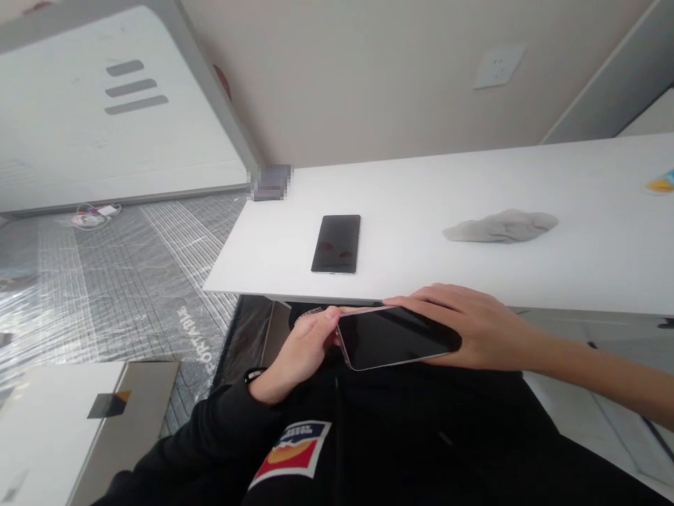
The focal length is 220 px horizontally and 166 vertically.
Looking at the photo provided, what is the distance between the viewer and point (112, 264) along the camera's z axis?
0.686 meters

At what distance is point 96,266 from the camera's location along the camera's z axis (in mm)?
684

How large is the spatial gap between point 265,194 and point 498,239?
465 mm

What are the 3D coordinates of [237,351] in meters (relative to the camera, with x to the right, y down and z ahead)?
(-0.240, 0.313, 0.501)

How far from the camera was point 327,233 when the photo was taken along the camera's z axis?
399mm

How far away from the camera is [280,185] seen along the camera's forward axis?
0.525 m

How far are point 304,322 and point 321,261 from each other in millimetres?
153

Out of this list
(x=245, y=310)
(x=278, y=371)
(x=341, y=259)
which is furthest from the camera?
(x=245, y=310)

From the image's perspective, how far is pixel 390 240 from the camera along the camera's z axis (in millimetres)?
394

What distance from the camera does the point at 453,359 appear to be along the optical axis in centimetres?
23.0

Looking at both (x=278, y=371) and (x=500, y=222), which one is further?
(x=500, y=222)

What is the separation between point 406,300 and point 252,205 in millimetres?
435

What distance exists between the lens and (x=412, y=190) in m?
0.454

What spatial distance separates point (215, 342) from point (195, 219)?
597mm

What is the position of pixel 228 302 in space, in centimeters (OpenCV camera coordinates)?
(-27.6, 16.5, 52.9)

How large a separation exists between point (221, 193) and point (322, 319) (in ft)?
2.895

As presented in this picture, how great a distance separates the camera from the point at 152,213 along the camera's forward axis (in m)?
0.851

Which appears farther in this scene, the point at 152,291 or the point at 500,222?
the point at 152,291

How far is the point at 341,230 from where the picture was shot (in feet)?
1.285

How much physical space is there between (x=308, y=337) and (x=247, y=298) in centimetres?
38.4

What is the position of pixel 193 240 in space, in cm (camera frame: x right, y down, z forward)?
(-49.1, -5.4, 70.5)

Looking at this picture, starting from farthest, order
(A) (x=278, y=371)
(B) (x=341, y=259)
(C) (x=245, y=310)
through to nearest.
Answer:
(C) (x=245, y=310)
(B) (x=341, y=259)
(A) (x=278, y=371)
